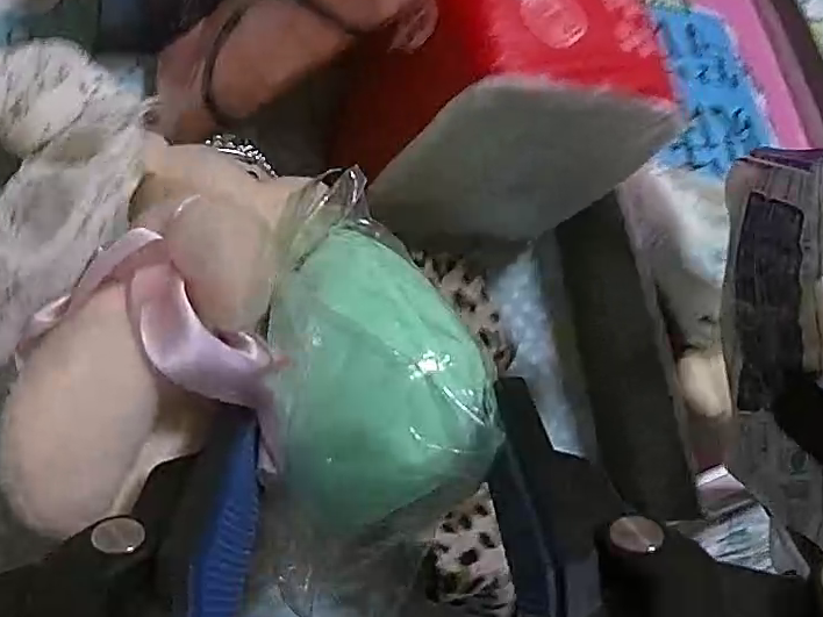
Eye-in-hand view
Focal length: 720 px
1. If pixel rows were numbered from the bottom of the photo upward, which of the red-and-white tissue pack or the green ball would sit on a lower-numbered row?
the green ball
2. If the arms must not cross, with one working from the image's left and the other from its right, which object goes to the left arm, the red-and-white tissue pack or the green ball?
the green ball
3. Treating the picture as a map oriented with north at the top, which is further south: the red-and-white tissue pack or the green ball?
the green ball
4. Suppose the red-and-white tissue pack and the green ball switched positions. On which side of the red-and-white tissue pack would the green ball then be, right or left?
right
